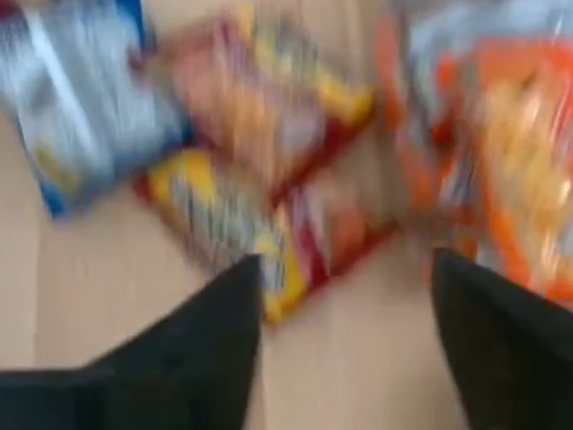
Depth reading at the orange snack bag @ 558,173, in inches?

8.8 inches

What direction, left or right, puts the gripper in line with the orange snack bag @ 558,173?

right

